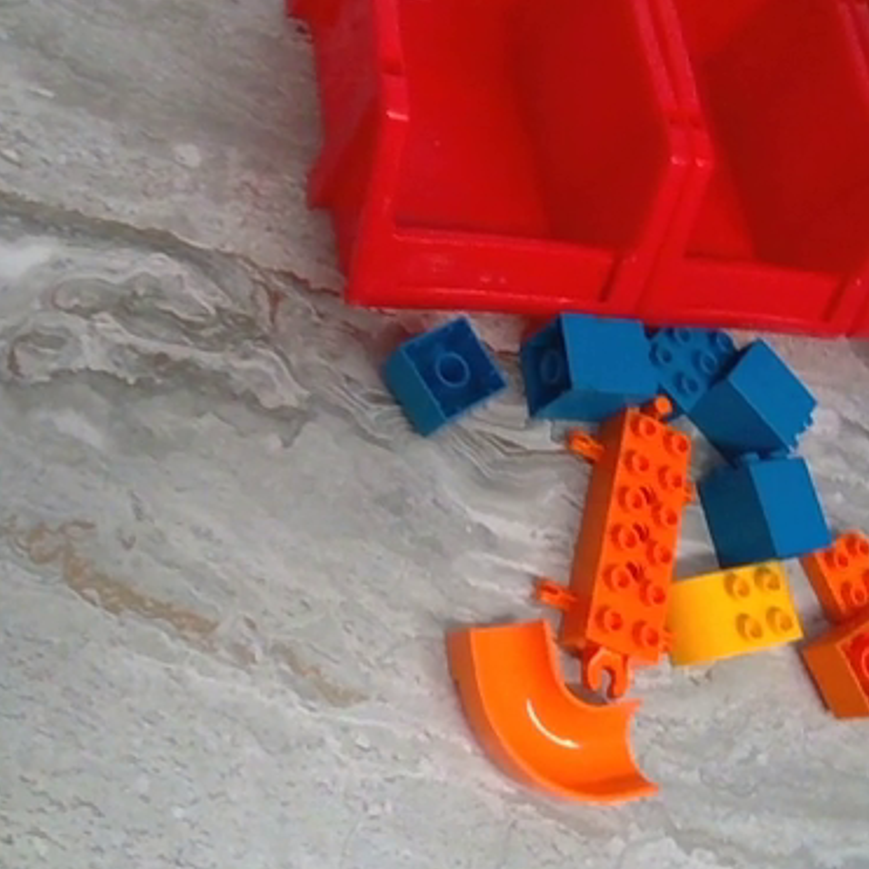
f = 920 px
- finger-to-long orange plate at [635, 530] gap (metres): 0.27
